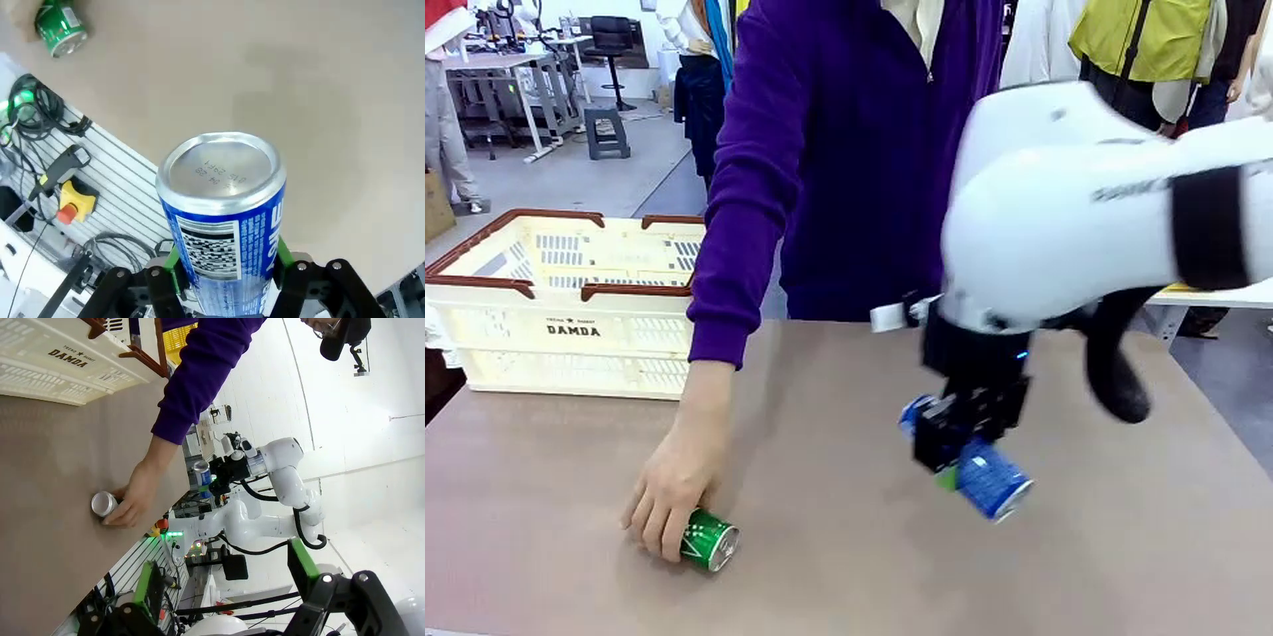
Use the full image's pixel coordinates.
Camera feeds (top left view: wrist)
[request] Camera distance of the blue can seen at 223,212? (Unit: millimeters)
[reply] 74 millimeters
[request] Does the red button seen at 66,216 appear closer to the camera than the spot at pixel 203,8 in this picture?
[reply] no
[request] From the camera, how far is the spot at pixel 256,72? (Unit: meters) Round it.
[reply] 0.18 meters
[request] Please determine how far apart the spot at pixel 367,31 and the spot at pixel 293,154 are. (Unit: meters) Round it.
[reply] 0.13 meters
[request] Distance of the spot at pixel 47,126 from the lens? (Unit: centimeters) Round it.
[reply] 37 centimeters
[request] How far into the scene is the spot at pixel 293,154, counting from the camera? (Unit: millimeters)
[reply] 214 millimeters
